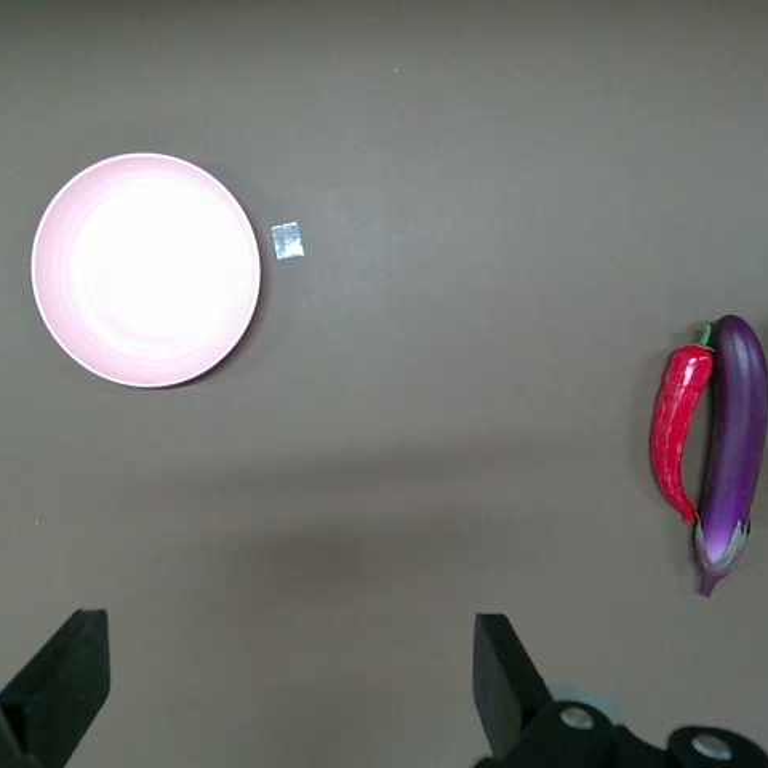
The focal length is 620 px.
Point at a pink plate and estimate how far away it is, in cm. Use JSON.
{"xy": [144, 247], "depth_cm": 54.6}
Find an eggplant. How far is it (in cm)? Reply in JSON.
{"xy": [741, 372], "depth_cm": 51.5}
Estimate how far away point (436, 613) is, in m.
0.58
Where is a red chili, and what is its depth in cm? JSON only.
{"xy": [688, 372], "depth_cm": 52.3}
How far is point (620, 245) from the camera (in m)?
0.54
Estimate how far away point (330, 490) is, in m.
0.57
